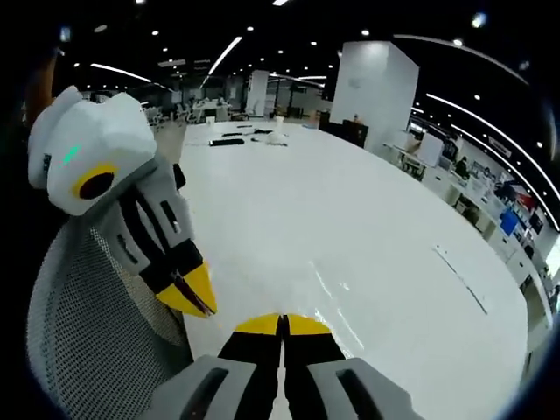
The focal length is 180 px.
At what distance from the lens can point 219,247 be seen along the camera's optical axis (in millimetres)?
299

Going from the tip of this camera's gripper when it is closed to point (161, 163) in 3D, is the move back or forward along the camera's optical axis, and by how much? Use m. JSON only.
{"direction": "back", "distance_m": 0.025}

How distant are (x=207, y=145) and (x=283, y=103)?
571.9 centimetres

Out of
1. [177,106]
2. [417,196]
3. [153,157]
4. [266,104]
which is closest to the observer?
[153,157]

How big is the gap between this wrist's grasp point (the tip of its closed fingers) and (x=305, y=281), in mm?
150

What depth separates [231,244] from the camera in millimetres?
308

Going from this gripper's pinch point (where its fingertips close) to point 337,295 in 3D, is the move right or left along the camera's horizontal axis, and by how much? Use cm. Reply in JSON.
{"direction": "right", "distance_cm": 7.5}

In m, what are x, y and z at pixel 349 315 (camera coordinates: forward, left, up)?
(0.231, -0.100, -0.131)

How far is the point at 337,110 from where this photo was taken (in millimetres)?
2539

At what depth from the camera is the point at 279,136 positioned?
0.846 meters

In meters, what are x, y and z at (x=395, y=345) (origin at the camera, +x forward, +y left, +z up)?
(0.189, -0.168, -0.177)

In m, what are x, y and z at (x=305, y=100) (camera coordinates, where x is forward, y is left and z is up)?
(4.881, -0.804, 3.965)

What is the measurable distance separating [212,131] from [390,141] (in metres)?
2.472

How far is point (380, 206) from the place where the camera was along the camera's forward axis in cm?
50.9

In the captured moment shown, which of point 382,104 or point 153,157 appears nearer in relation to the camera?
point 153,157

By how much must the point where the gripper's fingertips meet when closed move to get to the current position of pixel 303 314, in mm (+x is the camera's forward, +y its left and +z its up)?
(100, -19, -66)

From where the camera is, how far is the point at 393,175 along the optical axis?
2.743 feet

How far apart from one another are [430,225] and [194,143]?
3.423ft

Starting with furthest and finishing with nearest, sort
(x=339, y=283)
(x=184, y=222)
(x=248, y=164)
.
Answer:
1. (x=248, y=164)
2. (x=339, y=283)
3. (x=184, y=222)

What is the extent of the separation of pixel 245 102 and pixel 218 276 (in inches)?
250.24

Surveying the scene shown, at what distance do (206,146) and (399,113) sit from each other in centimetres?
296.4

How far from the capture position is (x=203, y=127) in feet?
3.609

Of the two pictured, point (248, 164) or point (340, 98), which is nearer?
point (248, 164)

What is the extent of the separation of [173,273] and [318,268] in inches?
9.01

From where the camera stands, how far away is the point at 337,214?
0.430m

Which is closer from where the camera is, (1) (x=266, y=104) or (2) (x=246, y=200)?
(2) (x=246, y=200)

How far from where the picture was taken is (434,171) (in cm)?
157.6
